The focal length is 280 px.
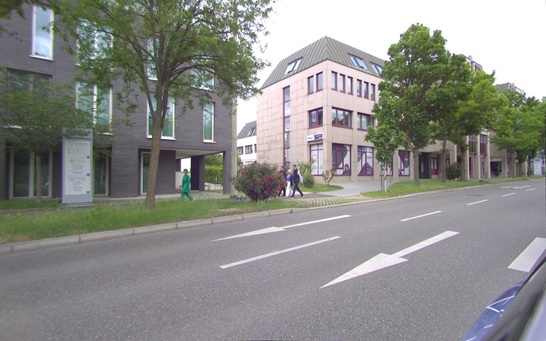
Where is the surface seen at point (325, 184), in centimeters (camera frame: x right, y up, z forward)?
(455, -137, 2282)

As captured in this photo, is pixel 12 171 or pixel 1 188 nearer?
pixel 1 188

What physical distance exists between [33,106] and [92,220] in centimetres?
804

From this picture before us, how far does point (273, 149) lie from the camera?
1290 inches

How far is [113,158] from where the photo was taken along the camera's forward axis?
1578 cm

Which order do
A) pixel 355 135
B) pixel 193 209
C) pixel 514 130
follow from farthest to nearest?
pixel 514 130 > pixel 355 135 > pixel 193 209

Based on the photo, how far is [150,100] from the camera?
8.90 metres

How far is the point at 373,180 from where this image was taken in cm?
2781

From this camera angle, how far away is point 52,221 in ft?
21.0

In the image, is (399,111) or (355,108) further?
(355,108)

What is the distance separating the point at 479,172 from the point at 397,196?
32.8 m

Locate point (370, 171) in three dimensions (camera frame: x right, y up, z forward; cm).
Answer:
(1081, -42, 3001)

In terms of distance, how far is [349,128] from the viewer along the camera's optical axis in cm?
2775

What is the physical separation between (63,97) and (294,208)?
35.4ft

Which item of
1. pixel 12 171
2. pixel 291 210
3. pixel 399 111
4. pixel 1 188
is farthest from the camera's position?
pixel 399 111

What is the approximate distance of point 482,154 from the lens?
38270 millimetres

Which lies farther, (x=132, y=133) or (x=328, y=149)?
(x=328, y=149)

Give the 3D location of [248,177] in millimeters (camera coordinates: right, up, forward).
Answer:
(-812, -387, 10926)

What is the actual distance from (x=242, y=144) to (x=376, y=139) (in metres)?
45.7

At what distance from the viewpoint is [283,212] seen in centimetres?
924

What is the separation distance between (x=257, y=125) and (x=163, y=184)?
61.6 ft

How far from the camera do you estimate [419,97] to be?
66.6 ft

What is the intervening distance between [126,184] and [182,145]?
394cm
